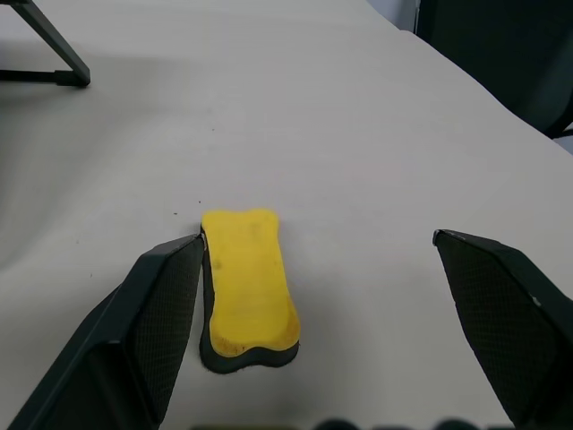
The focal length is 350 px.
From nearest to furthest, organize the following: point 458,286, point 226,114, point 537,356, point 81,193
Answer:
point 537,356, point 458,286, point 81,193, point 226,114

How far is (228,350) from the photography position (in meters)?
0.110

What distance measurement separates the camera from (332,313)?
5.27 inches

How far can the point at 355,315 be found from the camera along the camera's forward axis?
134mm

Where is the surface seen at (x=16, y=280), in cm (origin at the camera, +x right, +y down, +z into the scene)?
(-9.6, 2.4, 12.6)

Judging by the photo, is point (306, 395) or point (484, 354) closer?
point (484, 354)

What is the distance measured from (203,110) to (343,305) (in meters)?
0.155

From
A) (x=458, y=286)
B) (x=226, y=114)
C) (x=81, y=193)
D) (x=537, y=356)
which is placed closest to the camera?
(x=537, y=356)

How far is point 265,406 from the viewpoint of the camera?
0.354ft

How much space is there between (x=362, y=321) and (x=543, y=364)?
0.241ft

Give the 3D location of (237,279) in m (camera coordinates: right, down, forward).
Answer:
(-0.016, 0.023, 0.126)

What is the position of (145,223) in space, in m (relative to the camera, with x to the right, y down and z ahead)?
(-0.060, 0.004, 0.154)

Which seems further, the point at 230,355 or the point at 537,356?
the point at 230,355

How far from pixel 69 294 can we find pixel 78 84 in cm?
15.7

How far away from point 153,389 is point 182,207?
108mm

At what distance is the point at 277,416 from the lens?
10.6cm

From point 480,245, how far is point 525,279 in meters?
0.015

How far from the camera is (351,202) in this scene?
7.20 inches

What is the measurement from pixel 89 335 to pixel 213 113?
18.9cm

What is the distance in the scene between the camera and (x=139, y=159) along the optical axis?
0.605 feet

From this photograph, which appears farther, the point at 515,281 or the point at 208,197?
the point at 208,197

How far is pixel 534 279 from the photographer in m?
0.069

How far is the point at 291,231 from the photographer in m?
0.161
